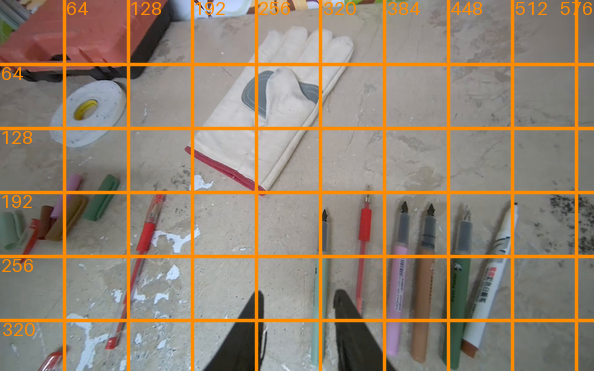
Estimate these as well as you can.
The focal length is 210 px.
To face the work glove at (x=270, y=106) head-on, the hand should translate 0.030 m to the left and 0.050 m up.
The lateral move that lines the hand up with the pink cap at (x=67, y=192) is 0.295 m to the left.
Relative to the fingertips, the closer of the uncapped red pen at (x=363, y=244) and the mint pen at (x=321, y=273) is the mint pen.
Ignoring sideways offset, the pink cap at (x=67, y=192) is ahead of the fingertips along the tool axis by 0.179 m.
